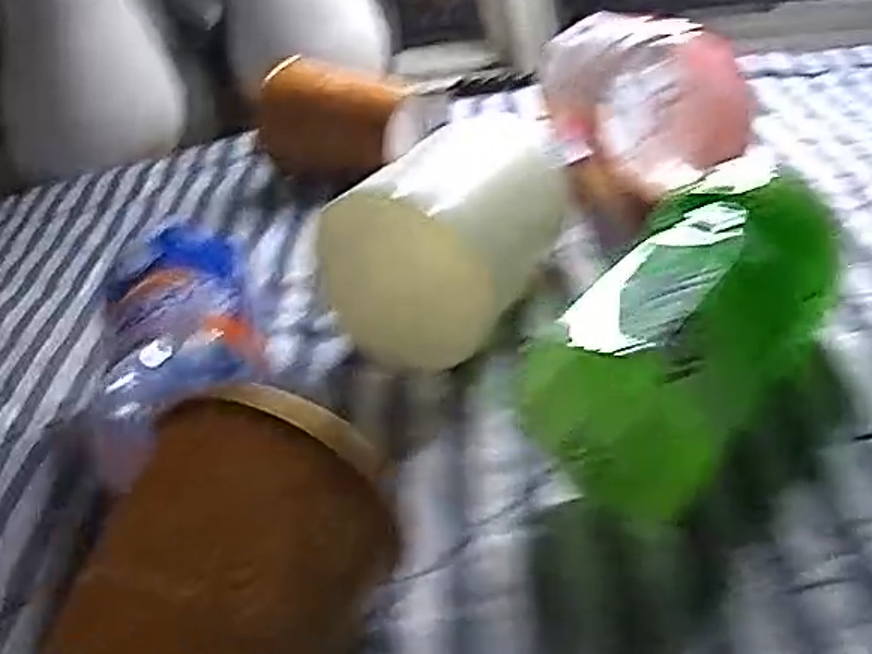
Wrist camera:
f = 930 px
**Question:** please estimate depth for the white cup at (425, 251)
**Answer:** Roughly 12.6 inches

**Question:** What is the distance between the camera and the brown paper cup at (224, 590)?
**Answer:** Roughly 7.3 inches

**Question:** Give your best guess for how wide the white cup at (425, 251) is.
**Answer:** Roughly 2.7 inches

